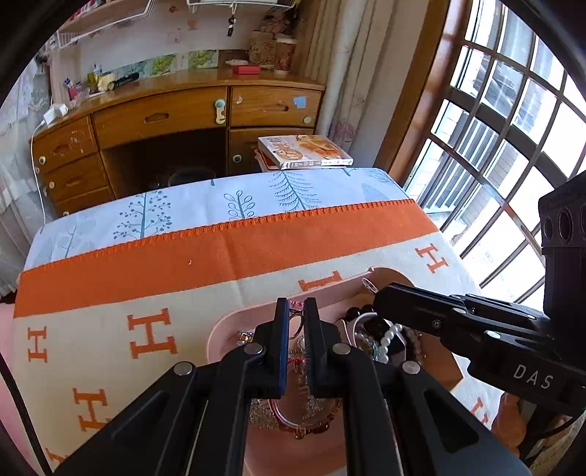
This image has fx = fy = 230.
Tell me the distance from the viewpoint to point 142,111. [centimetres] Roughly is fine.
approx. 51 centimetres
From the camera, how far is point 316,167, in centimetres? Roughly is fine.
approx. 59 centimetres
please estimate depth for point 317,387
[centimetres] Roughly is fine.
approx. 7 centimetres
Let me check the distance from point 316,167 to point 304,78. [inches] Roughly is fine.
approx. 18 inches
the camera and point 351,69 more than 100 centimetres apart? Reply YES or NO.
NO
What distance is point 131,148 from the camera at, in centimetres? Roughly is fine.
approx. 69 centimetres
